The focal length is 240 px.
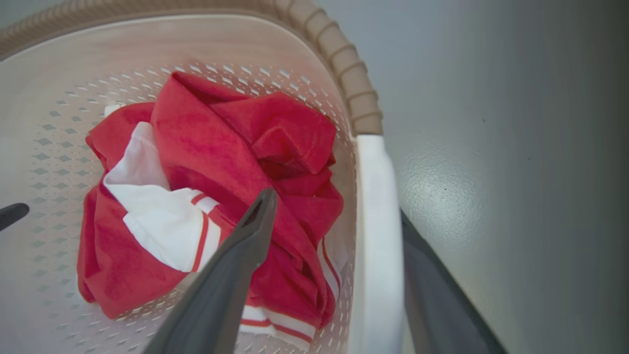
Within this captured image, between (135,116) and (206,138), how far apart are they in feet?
0.291

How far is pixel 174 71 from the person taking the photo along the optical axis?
169 millimetres

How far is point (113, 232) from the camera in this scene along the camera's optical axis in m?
0.204

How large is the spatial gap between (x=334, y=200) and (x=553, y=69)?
0.198m

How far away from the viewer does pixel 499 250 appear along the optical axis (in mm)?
180

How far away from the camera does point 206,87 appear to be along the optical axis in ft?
0.556

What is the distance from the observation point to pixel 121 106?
0.205 metres

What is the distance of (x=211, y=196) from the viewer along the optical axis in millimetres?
163

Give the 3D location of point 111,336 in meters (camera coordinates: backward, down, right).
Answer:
(-0.196, 0.137, -0.174)

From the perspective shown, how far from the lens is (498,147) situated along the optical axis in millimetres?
186

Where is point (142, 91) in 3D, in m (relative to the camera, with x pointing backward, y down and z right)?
(-0.194, -0.070, -0.141)

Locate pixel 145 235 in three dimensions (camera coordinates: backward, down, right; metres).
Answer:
(-0.172, 0.043, -0.122)

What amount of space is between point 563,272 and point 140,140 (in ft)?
1.068

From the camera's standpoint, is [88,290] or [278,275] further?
[88,290]

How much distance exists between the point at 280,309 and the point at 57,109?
23.9 cm

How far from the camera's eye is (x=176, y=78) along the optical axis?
16.7 cm

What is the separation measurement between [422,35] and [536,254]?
19.2 cm

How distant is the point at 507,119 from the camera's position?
0.186 metres

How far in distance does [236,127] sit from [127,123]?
110mm

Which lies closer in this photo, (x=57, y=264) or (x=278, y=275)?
(x=278, y=275)
